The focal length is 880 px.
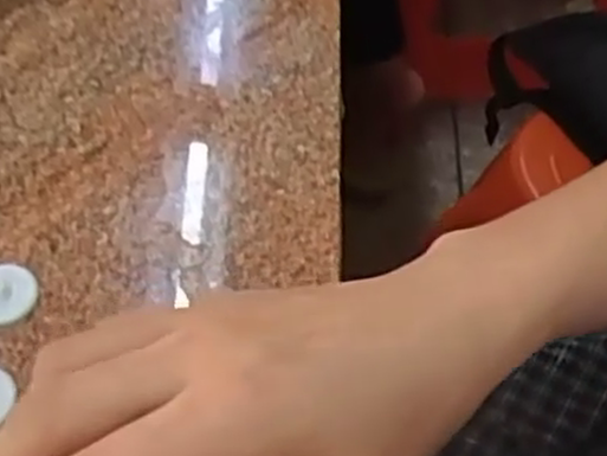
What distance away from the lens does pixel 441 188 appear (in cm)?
127.8

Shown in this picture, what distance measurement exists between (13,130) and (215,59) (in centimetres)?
8.2

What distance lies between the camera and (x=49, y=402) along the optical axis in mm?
225

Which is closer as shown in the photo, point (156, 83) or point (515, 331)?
point (515, 331)

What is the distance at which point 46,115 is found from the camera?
34.3 cm

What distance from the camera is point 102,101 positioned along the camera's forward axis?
1.140 ft

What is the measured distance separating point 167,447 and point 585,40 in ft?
1.77

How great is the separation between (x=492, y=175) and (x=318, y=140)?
0.41m

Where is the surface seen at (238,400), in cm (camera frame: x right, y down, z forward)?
(-1.6, 4.3, 21.8)

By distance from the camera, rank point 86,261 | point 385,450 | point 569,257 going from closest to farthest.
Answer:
point 385,450 < point 569,257 < point 86,261

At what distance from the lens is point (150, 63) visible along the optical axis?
1.180ft

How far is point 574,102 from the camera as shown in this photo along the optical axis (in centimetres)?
64.9

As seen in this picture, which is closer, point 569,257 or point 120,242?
point 569,257

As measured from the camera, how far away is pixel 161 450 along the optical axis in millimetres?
214

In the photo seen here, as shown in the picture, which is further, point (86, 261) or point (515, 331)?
point (86, 261)

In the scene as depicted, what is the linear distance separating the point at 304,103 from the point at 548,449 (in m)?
0.18

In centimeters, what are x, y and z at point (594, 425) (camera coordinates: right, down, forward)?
(12.8, 8.7, 37.6)

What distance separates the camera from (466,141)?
1.31m

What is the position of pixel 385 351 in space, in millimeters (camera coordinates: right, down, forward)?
(22, 33, 231)

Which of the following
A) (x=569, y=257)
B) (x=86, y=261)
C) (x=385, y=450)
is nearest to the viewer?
(x=385, y=450)

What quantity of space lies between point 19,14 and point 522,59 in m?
0.43

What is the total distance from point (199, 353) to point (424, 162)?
107.6cm

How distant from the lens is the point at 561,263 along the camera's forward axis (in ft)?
0.87
